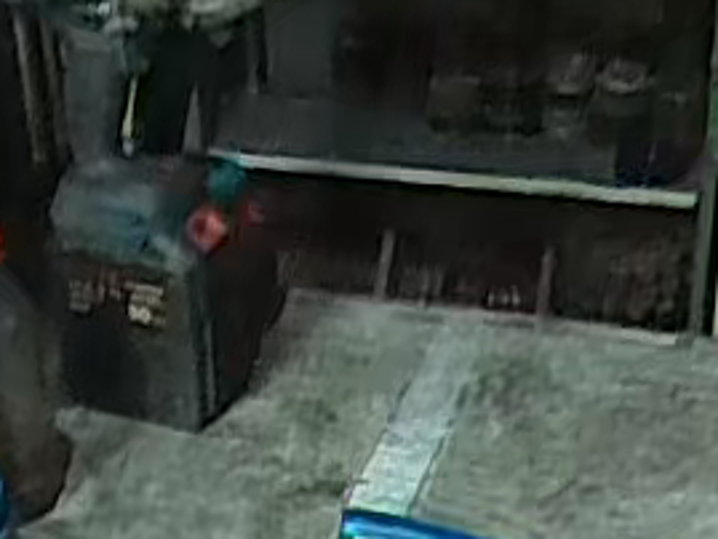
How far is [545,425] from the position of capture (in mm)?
983

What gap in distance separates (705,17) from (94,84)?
3.109 feet

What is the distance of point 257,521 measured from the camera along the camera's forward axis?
2.956ft

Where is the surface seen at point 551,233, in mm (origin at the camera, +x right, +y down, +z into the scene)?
(218, -40, 1754)

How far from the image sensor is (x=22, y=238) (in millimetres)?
926

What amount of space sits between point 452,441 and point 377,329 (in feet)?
0.457

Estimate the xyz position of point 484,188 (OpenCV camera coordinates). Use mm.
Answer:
(143, -93, 1761)

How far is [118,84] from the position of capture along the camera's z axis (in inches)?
35.44

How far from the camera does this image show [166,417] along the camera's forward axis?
1003 millimetres

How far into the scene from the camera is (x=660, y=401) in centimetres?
101.8

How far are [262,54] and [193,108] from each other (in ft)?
1.642

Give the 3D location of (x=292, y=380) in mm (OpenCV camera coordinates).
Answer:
(-45, 75, 1025)

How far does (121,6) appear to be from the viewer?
0.854 metres

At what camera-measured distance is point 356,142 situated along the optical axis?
1.879 meters

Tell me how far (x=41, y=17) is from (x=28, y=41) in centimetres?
2.4

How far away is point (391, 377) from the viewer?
103.7cm

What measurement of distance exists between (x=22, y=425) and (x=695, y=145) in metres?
1.011

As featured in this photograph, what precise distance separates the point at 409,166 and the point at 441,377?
32.52 inches
